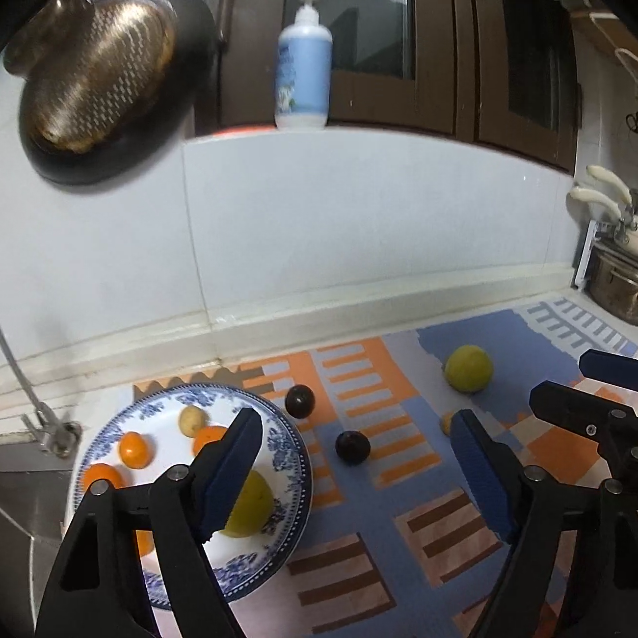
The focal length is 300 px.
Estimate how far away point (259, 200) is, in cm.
27.2
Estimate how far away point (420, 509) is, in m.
0.188
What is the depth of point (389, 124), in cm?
33.4
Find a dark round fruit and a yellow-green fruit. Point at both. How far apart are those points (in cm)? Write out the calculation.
Dark round fruit: pixel (300, 399), depth: about 25.7 cm
Yellow-green fruit: pixel (469, 366), depth: about 27.6 cm
Offset in the image plane: about 16.0 cm
Depth offset = 27.6 - 25.7 = 1.9 cm
Straight-line distance = sqrt(offset in the image plane^2 + depth offset^2) = sqrt(16.0^2 + 1.9^2) = 16.1 cm
